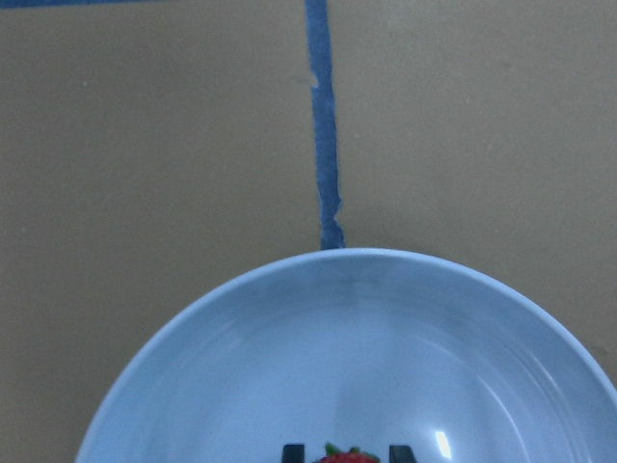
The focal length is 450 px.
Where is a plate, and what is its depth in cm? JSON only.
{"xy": [357, 328], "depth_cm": 17.8}
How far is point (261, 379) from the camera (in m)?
0.175
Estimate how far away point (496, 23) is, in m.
0.192
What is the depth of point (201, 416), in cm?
17.2
